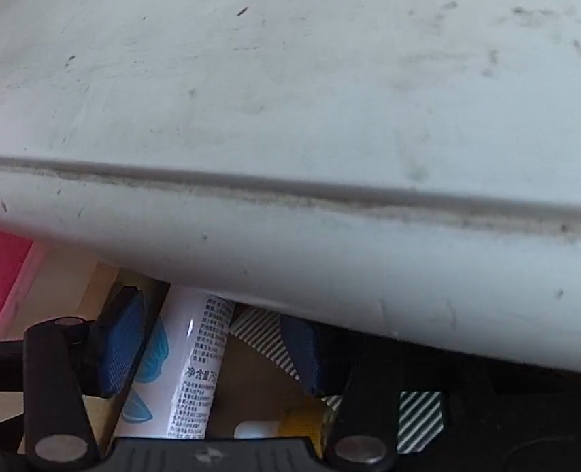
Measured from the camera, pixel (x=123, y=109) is 9.2 cm away.
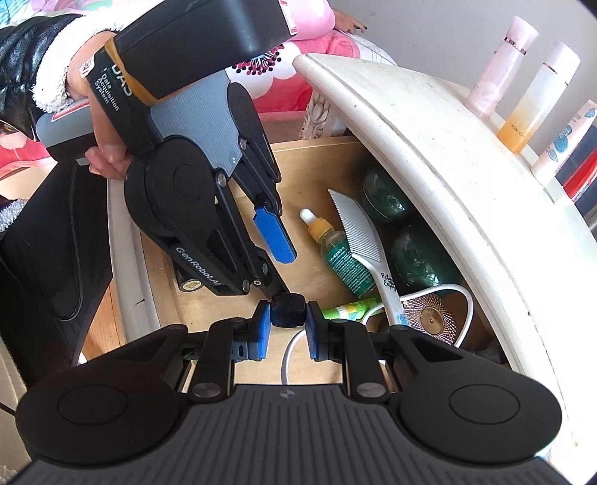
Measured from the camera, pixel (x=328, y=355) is 9.6 cm away.
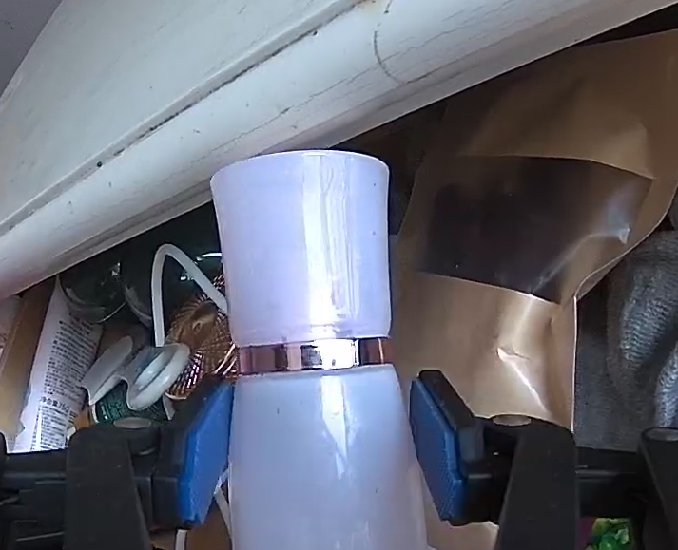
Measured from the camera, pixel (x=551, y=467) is 8.6 cm away.
